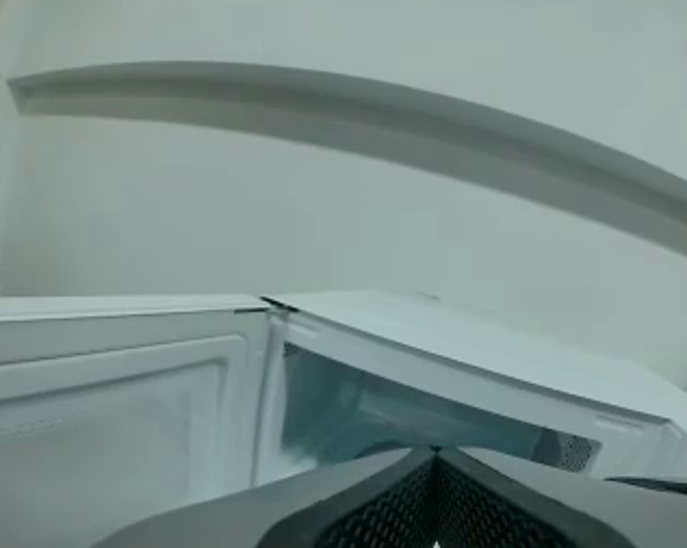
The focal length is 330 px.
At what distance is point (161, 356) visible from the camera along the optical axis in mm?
203

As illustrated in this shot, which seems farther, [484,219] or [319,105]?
[319,105]

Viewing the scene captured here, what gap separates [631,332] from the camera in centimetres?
69.5

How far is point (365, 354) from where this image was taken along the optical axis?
25.4 centimetres

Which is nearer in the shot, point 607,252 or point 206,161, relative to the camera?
point 607,252

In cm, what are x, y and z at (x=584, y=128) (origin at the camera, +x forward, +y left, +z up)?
(60.5, -55.1, 36.3)

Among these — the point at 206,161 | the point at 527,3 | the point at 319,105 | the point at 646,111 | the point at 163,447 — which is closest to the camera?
the point at 163,447

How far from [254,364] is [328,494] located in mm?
211

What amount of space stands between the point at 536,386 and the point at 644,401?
100mm

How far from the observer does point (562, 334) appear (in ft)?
2.508

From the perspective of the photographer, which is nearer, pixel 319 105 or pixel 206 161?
pixel 319 105

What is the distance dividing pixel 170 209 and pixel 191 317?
1.036 meters

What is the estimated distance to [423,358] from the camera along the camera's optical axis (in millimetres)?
232

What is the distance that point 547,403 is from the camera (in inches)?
7.48

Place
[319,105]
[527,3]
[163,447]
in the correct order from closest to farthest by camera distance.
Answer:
[163,447], [527,3], [319,105]

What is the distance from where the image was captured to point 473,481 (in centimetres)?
7.8

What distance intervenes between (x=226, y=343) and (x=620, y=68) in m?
1.017

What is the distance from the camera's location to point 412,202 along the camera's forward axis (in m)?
0.871

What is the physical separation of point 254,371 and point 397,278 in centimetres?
66.0

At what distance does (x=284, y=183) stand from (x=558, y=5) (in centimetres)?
91.1

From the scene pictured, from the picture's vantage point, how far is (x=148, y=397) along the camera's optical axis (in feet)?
0.680

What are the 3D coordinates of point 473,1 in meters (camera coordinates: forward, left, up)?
(0.665, -0.290, 0.721)

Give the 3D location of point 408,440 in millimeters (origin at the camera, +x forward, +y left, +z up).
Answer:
(455, -89, -253)
